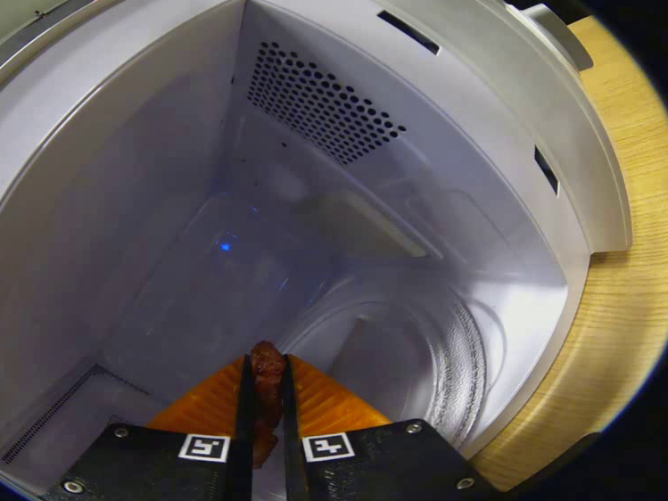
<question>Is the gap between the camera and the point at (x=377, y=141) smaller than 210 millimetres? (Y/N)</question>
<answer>Y.</answer>
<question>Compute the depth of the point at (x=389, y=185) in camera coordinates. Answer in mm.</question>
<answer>Roughly 125 millimetres.</answer>
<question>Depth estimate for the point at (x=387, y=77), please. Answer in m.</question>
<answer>Roughly 0.065 metres.</answer>
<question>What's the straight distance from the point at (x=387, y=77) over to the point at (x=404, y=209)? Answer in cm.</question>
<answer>Roughly 8.2 centimetres.</answer>
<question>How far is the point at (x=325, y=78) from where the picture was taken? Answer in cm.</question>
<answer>Roughly 7.7 centimetres.</answer>
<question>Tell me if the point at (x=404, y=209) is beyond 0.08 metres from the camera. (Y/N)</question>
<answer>Y.</answer>
